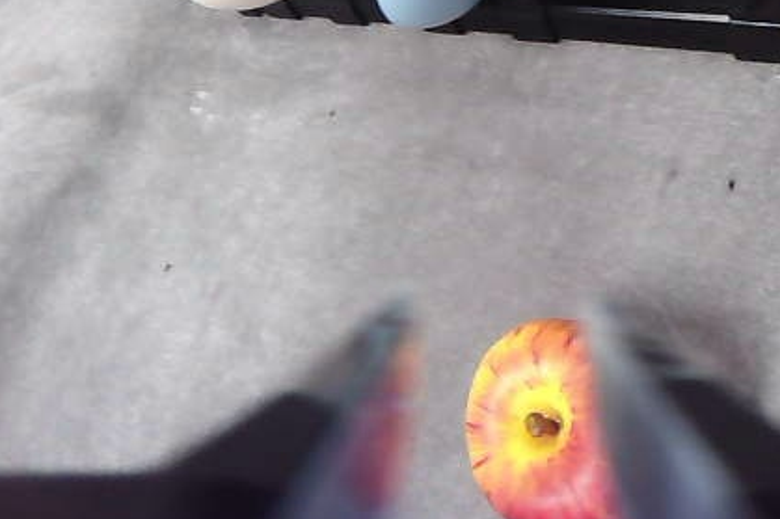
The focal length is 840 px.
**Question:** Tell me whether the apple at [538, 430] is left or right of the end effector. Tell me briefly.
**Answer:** That's right.

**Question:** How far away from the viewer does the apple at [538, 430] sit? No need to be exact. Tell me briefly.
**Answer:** Close to 259 mm.

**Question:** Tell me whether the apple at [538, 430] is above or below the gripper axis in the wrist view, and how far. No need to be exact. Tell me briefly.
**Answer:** I'd say 101 mm down.

